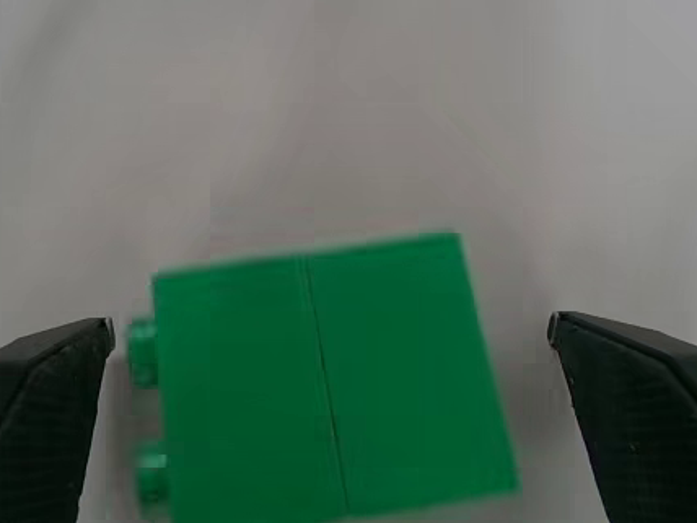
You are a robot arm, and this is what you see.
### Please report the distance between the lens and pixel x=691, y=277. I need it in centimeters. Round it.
11 centimeters.

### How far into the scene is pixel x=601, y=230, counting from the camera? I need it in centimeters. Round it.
12 centimeters.

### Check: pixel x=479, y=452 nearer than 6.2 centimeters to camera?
No.

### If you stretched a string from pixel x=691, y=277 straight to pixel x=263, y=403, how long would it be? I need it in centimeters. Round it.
8 centimeters.

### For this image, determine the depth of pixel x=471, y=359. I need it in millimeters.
88 millimeters.

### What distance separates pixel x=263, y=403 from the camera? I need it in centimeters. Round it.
8 centimeters.

